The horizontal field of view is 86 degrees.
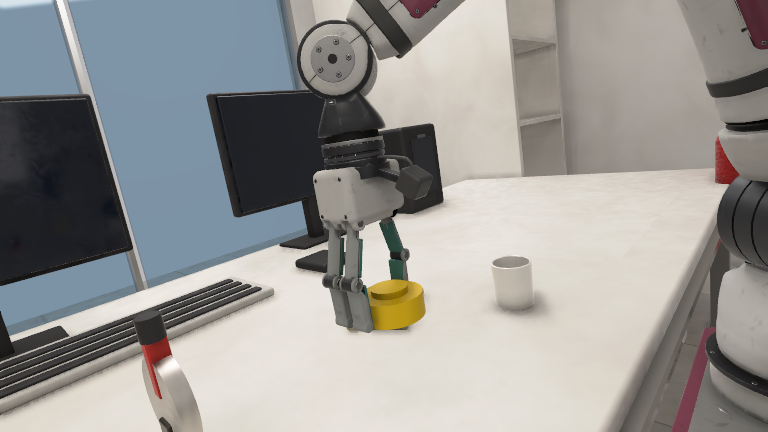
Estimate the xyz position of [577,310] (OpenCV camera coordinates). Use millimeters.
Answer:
(367, 179, 784)

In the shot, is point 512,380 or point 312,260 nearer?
point 512,380

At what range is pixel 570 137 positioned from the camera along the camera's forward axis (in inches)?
119.85

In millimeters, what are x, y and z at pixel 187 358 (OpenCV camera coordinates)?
(-401, 291, 843)

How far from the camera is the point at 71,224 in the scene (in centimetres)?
104.3

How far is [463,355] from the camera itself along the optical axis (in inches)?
27.35

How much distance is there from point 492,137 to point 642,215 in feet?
4.423

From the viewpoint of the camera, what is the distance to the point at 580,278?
926 mm

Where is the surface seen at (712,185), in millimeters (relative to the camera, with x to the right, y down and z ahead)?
(1246, -116, 1569)

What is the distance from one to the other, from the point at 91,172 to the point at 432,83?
2.164m

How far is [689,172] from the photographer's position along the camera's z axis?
6.136ft

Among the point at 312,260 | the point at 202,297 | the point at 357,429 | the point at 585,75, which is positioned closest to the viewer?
the point at 357,429

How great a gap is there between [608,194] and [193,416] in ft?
5.607

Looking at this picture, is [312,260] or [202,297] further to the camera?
[312,260]

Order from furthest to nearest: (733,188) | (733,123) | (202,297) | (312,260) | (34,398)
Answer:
(312,260), (202,297), (34,398), (733,188), (733,123)

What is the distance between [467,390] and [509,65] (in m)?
2.197

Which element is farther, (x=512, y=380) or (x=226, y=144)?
(x=226, y=144)

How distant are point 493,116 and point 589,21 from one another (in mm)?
1024

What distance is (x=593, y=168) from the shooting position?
2989 millimetres

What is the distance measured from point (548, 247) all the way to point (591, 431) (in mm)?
728

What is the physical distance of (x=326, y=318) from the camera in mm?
929

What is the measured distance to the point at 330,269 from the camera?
1.361 feet

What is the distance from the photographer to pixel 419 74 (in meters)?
2.829
